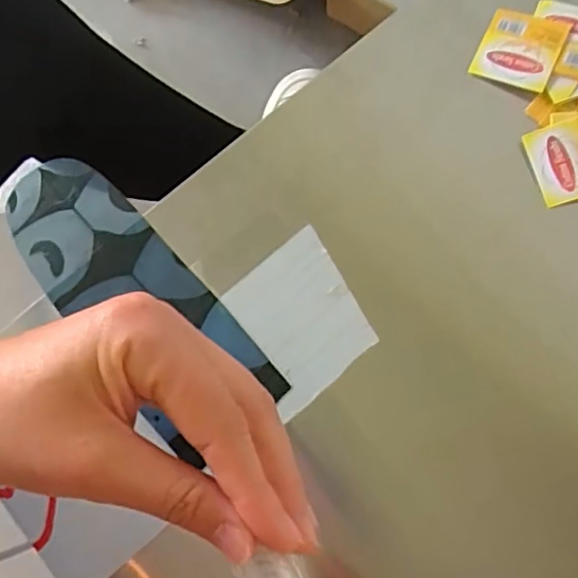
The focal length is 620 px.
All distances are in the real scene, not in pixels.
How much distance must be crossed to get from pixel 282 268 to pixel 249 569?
145 millimetres

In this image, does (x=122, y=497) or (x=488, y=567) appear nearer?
(x=122, y=497)

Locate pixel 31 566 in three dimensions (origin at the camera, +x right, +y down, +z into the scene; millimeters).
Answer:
(-299, 322, 718)

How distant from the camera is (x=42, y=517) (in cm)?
28.4

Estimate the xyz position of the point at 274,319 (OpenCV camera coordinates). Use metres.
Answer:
(-0.007, 0.015, 0.302)

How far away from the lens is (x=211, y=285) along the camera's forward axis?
1.006ft

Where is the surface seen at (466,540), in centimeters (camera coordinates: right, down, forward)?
(18.2, 25.8, 63.6)

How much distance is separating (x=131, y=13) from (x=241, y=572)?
0.856 metres

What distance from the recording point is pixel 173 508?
7.68 inches

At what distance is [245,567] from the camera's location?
0.675 ft

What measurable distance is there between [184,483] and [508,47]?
27.4 centimetres

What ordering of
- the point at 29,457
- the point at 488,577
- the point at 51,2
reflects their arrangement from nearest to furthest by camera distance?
1. the point at 29,457
2. the point at 51,2
3. the point at 488,577

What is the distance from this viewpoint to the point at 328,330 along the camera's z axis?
0.300 meters

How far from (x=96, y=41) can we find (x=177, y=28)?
48.5cm

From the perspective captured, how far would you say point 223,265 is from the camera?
31.1 cm

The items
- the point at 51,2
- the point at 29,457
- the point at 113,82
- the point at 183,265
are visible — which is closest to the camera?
the point at 29,457

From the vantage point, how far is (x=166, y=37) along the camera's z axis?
0.880 meters

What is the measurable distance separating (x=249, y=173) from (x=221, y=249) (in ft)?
0.146

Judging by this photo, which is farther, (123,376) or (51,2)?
(51,2)

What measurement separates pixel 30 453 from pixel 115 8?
83.0 cm

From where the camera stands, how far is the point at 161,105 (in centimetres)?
49.5

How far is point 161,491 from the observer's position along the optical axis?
0.638 feet

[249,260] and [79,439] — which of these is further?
[249,260]
